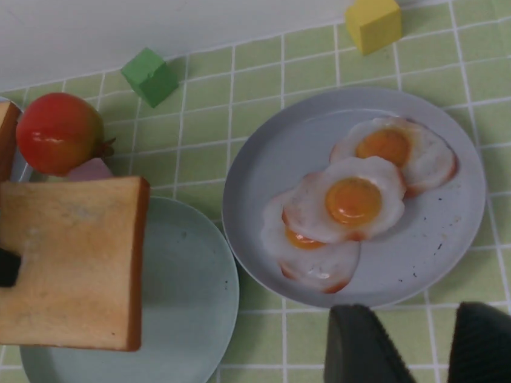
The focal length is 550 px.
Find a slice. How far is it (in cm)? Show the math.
Location: (70, 222)
Opposite edges: (63, 346), (73, 183)
Size in pixels = √((73 − 63)² + (346 − 183)²) = 163 px
True size ≈ 11.5 cm
Distance = focal length × true size / size in pixels = 550 × 11.5 / 163 = 38.8 cm
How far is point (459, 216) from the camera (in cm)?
38.1
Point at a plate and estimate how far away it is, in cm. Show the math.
Location: (409, 257)
Opposite edges: (223, 197), (484, 197)
Size in pixels = 484 − 223 = 261 px
True size ≈ 18.5 cm
Distance = focal length × true size / size in pixels = 550 × 18.5 / 261 = 39.0 cm
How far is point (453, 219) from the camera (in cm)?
38.2
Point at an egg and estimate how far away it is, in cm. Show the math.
Location: (390, 138)
Opposite edges: (349, 132), (451, 178)
Size in pixels = √((451 − 349)² + (178 − 132)²) = 112 px
True size ≈ 8.4 cm
Distance = focal length × true size / size in pixels = 550 × 8.4 / 112 = 41.2 cm
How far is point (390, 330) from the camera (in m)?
0.366
